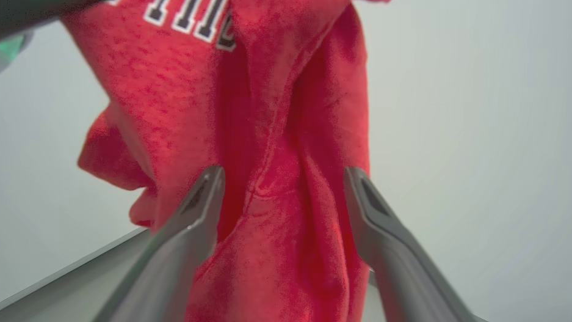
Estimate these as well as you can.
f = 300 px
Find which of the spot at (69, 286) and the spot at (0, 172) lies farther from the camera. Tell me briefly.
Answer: the spot at (69, 286)
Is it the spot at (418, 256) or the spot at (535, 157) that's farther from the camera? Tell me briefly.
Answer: The spot at (535, 157) is the more distant one.
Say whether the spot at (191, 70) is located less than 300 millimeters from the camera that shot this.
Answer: Yes
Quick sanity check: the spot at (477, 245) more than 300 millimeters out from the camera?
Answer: Yes
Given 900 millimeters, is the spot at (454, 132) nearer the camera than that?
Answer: Yes
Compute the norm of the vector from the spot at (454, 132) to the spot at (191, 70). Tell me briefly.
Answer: That's roughly 562 millimeters.
